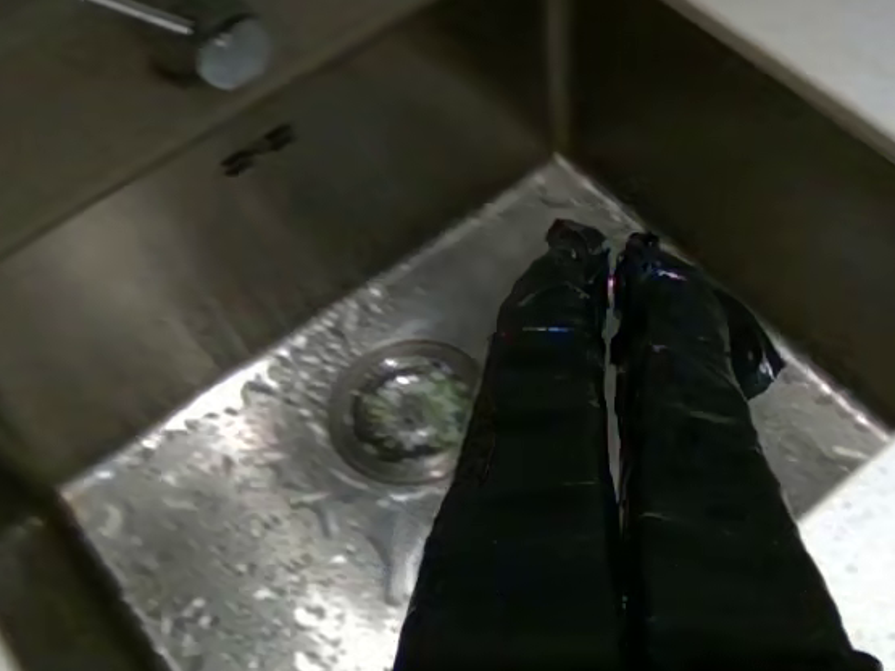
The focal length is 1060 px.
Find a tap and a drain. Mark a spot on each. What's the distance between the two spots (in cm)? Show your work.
Tap: pixel (213, 44), depth ≈ 58.9 cm
Drain: pixel (407, 387), depth ≈ 78.5 cm
Difference across the image ≈ 21.8 cm
Depth difference = 78.5 − 58.9 = 19.6 cm
Distance = √(difference across the image² + depth difference²) = √(21.8² + 19.6²) = 29.3 cm
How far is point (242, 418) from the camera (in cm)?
78.7
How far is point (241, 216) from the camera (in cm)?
68.2
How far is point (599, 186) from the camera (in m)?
0.84
